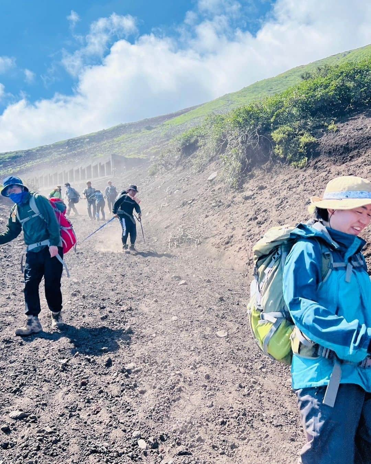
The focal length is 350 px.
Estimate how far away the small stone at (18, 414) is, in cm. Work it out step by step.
Opposite edges: (8, 415), (28, 415)
Real size ≈ 16.3 cm
Apparent size = 28 - 8 = 20 px
Depth = focal length × real size / apparent size = 350 × 16.3 / 20 = 285.2 cm
